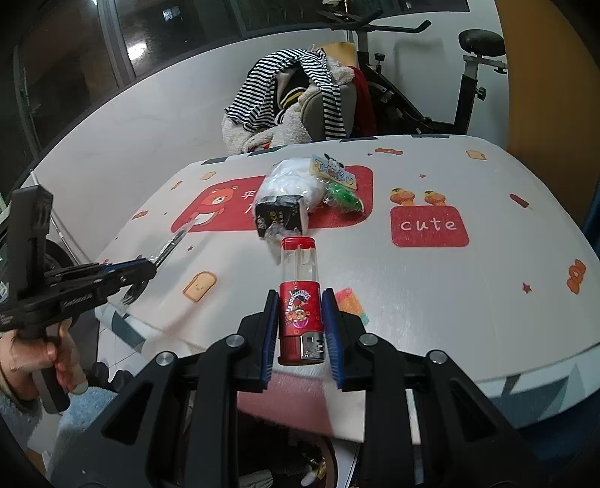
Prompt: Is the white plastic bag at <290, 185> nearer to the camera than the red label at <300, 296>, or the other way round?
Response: the red label

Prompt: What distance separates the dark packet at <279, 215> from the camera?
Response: 27.9cm

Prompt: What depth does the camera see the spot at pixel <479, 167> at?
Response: 30.7cm

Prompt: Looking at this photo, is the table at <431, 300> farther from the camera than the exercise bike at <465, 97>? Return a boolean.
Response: false

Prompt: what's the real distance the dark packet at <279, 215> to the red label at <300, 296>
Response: 17.2cm

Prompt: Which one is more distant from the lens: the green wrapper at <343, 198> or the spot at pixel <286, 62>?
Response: the spot at pixel <286, 62>

